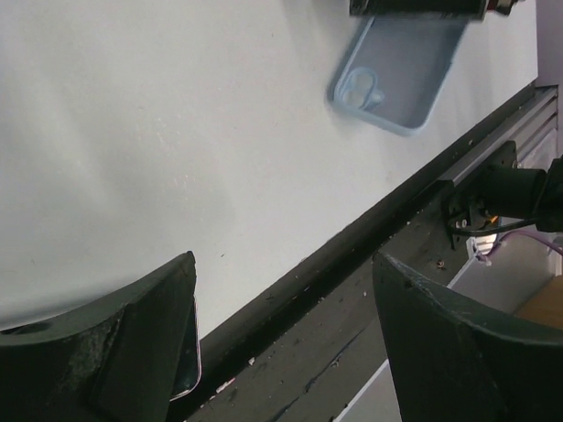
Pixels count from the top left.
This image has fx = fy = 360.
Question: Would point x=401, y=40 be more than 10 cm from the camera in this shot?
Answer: Yes.

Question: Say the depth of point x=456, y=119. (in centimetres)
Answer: 41.1 cm.

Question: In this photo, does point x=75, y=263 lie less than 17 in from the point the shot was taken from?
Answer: Yes.

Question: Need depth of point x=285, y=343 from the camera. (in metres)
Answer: 0.282 m.

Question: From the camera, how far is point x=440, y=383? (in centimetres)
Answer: 8.5 cm.

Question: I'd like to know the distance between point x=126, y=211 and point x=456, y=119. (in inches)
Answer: 14.6 in.

